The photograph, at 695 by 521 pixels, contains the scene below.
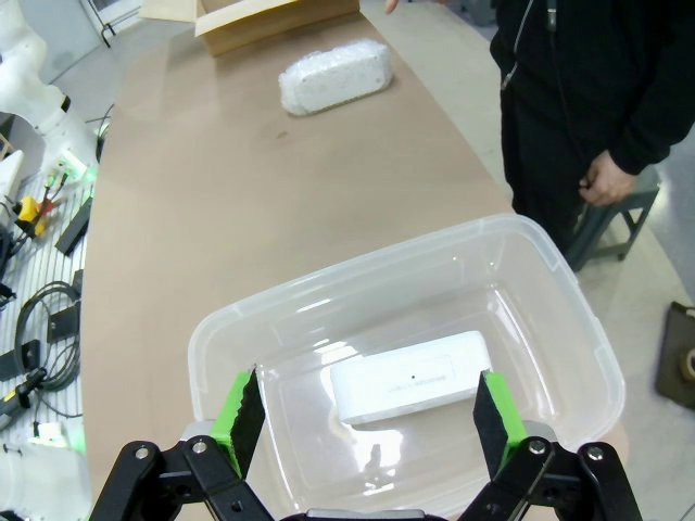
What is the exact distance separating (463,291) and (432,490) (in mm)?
202

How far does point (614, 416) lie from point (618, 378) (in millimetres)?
31

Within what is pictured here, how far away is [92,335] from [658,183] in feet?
4.843

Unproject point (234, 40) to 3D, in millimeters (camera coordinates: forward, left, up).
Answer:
(716, 242, 490)

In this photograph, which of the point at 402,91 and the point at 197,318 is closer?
the point at 197,318

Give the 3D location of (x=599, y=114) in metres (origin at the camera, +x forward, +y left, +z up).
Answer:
(0.489, -0.390, 0.242)

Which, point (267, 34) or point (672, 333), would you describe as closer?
point (267, 34)

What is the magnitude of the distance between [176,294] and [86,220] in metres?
0.500

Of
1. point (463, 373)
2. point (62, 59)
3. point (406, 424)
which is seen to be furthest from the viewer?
point (62, 59)

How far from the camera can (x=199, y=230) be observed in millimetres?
506

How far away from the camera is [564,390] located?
0.331 metres

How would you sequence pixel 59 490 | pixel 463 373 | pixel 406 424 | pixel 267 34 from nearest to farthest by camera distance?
1. pixel 463 373
2. pixel 406 424
3. pixel 59 490
4. pixel 267 34

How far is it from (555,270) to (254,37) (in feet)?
2.476

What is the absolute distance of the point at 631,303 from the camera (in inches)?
49.09

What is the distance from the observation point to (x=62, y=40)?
9.262ft

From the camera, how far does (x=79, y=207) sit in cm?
79.4

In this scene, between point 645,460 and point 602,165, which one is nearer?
point 602,165

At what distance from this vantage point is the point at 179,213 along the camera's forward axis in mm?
527

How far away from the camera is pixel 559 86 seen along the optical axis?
49.9cm

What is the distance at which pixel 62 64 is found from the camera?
9.898 ft

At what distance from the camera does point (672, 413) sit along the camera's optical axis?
1025mm

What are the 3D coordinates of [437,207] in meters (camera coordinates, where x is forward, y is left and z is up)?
(0.465, -0.108, 0.076)

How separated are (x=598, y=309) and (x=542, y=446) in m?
1.478
